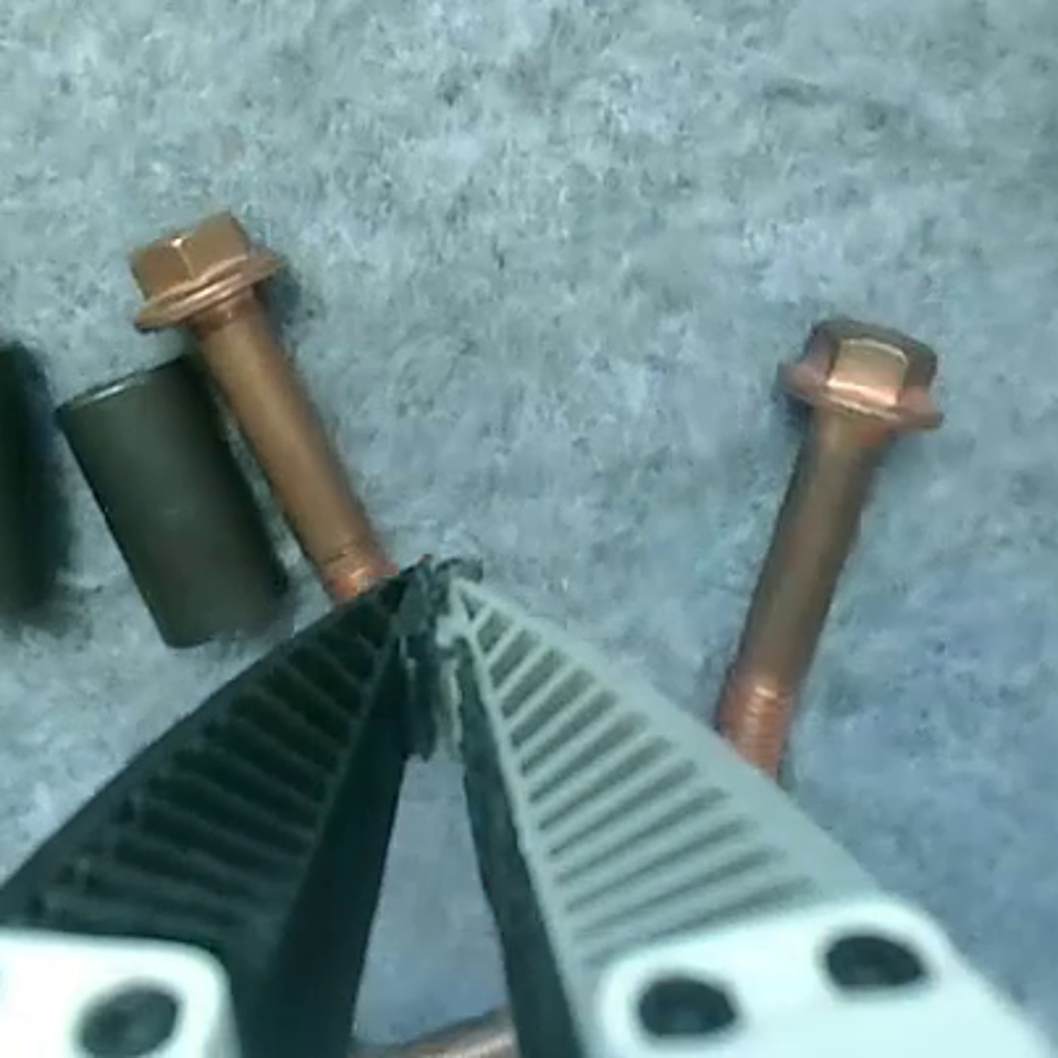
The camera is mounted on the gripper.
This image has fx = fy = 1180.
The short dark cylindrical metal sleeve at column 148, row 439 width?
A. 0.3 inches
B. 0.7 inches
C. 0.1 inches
B
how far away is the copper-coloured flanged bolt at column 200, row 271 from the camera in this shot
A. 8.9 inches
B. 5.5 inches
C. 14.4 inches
B
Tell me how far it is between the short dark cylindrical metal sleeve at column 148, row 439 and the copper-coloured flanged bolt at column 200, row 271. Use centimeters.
2.2 centimeters.
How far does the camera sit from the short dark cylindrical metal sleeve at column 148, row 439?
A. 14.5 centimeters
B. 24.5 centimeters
A
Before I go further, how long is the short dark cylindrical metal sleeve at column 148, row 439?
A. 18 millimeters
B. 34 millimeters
B
